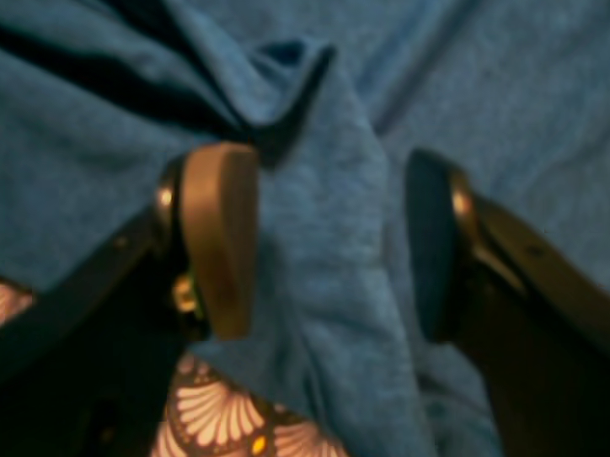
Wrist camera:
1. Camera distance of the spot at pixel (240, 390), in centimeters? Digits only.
16.9
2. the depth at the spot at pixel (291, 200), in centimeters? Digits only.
16.4
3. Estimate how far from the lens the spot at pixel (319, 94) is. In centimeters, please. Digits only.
16.3
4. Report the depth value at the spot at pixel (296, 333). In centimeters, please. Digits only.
16.6
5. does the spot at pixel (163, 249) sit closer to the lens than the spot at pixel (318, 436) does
Yes.
